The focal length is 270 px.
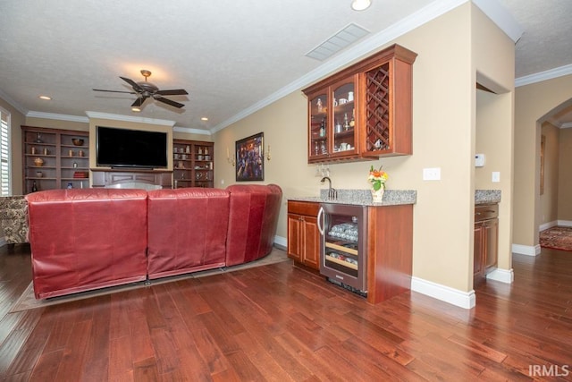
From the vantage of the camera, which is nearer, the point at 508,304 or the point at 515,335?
the point at 515,335

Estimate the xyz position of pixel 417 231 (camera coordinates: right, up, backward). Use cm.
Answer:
(137, -42, -278)

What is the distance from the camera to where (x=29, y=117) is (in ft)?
20.4

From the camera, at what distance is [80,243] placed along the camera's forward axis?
2541 millimetres

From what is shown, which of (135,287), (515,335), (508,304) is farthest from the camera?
(135,287)

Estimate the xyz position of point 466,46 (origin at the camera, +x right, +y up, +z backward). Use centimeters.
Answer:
(163, 131, -240)

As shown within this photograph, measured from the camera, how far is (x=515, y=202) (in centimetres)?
430

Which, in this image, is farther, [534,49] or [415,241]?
[534,49]

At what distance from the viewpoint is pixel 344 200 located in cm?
287

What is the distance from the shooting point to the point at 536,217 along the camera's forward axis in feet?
13.8

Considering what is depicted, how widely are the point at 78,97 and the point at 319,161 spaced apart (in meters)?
5.08

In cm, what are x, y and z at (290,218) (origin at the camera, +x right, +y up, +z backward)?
(6, -38, -369)

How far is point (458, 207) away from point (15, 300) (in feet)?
14.0

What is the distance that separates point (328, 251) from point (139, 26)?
127 inches

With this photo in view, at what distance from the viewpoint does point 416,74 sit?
2.79 metres

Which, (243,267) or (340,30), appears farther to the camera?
(243,267)

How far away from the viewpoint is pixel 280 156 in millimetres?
5039

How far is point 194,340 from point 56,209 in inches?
68.1

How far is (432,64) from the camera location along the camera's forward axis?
2658mm

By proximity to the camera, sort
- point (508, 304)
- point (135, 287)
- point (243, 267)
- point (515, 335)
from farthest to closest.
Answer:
point (243, 267)
point (135, 287)
point (508, 304)
point (515, 335)

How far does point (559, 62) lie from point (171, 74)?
5542 mm

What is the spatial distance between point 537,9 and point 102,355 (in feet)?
15.4

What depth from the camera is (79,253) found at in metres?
2.56
